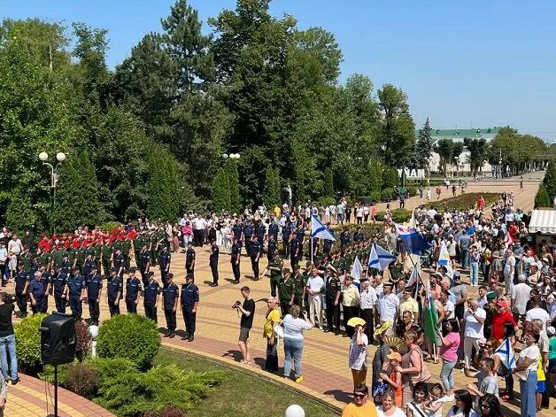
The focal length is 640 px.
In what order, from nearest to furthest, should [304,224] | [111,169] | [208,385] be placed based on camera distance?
[208,385], [304,224], [111,169]

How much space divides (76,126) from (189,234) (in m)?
12.8

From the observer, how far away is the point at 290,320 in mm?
11738

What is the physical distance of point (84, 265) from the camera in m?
17.9

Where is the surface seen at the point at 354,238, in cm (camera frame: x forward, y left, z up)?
(2501, -296, -117)

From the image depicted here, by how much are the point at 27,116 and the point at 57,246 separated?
11.9 metres

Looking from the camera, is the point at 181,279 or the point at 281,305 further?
the point at 181,279

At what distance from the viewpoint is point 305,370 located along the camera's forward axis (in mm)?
13060

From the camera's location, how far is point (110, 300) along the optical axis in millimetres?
15830

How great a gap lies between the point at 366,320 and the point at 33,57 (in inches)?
1230

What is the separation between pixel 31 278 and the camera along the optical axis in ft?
52.4

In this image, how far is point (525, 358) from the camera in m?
10.3

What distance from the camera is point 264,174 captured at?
45.1m

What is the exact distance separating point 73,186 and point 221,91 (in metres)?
20.4

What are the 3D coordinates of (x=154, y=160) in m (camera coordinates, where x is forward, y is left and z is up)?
(37.63, 7.33, 2.83)

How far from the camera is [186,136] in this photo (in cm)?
4806

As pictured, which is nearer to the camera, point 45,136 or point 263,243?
point 263,243

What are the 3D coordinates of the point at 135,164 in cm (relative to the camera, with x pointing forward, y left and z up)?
(3742, 839, 261)

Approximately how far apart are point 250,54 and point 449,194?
37.2m

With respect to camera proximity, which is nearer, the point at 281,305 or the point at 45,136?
the point at 281,305

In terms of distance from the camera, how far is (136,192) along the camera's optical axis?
3749 cm

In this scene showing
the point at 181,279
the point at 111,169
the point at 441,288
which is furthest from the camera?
the point at 111,169

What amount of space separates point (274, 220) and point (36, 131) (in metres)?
11.9
